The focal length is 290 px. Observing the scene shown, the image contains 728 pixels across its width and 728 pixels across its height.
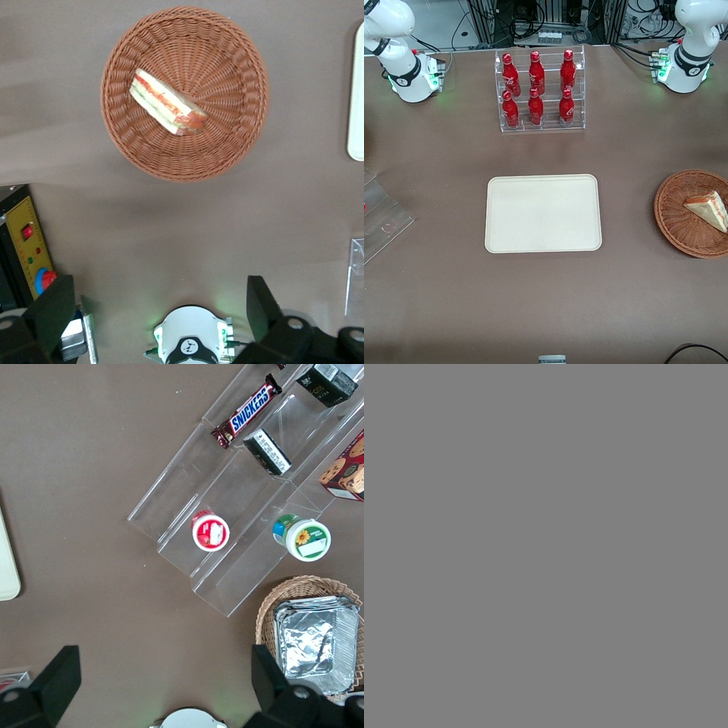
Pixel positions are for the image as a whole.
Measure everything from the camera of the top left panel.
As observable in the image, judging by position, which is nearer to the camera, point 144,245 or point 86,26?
point 86,26

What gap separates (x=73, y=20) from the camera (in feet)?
1.709

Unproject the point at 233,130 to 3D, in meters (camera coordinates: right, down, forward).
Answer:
(0.098, -0.098, 0.563)

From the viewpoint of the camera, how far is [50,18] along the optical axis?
0.521 metres

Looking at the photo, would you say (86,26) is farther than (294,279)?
No

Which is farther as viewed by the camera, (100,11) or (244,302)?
(244,302)

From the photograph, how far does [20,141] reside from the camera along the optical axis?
59.4 cm

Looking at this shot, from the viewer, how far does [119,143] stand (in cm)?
54.5

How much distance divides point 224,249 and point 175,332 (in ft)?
0.732

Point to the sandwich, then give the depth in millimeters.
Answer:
(167, 104), 468 millimeters

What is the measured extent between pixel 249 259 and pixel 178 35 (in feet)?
1.630

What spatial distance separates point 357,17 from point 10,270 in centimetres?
77.3

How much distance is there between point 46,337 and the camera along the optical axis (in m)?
0.118

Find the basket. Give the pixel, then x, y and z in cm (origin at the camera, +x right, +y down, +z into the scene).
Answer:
(232, 140), at (9.6, -7.9, 56.2)

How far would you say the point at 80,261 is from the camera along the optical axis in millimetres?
688

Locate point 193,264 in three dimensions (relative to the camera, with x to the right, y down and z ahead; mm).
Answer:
(26, 196, 689)

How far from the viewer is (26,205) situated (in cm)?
60.0

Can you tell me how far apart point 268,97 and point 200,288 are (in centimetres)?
46.6

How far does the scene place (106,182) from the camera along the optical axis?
2.039 ft
